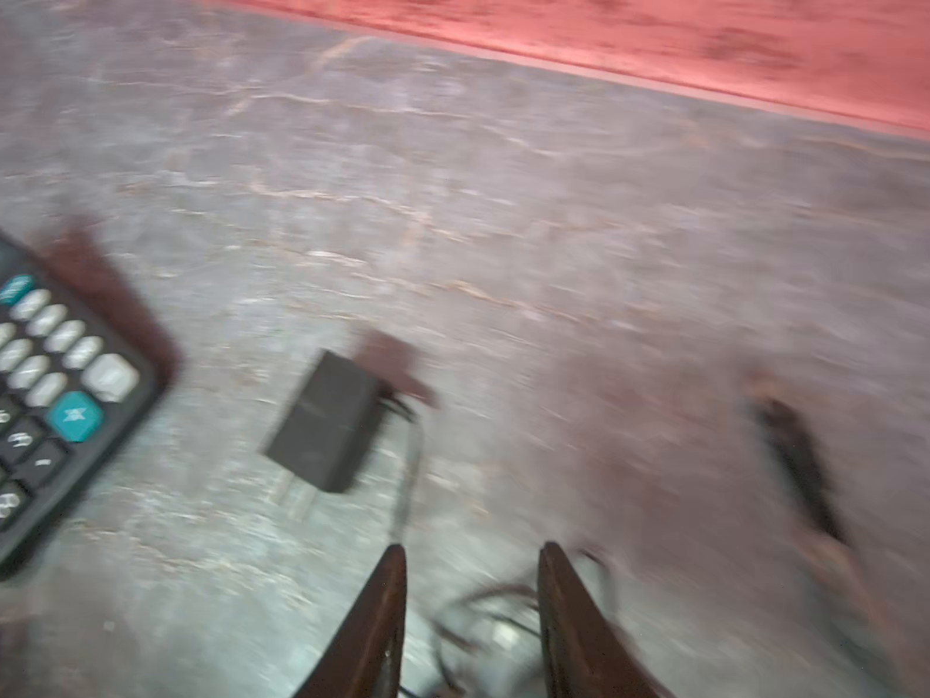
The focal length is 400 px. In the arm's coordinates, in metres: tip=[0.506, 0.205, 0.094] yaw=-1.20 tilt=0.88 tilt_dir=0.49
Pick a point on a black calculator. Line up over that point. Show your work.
Black calculator: pixel (33, 388)
Going straight down, the gripper lands at: (488, 549)
Error right in the image ≈ -0.221 m
Error up in the image ≈ 0.068 m
Image right, in the arm's axes = (cos(yaw), sin(yaw)) = (cos(-1.20), sin(-1.20)) = (0.362, -0.932)
Image up, in the arm's axes = (-sin(yaw), cos(yaw)) = (0.932, 0.362)
Move = error right · image right + error up · image up = -0.221 · (0.362, -0.932) + 0.068 · (0.932, 0.362) = (-0.017, 0.231) m
Goal = tip + move = (0.506, 0.205) + (-0.017, 0.231) = (0.489, 0.436) m
Length of the move = √((-0.017)² + 0.231²) = 0.232 m
Lined up already (within 0.02 m)? 0.232 ≥ 0.02, so no
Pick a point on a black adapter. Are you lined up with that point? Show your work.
Black adapter: pixel (318, 444)
Going straight down, the gripper lands at: (488, 549)
Error right in the image ≈ -0.067 m
Error up in the image ≈ 0.038 m
Image right, in the arm's axes = (cos(yaw), sin(yaw)) = (cos(-1.20), sin(-1.20)) = (0.362, -0.932)
Image up, in the arm's axes = (-sin(yaw), cos(yaw)) = (0.932, 0.362)
Move = error right · image right + error up · image up = -0.067 · (0.362, -0.932) + 0.038 · (0.932, 0.362) = (0.011, 0.076) m
Goal = tip + move = (0.506, 0.205) + (0.011, 0.076) = (0.517, 0.281) m
Length of the move = √(0.011² + 0.076²) = 0.077 m
Lined up (within 0.02 m)? 0.077 ≥ 0.02, so no
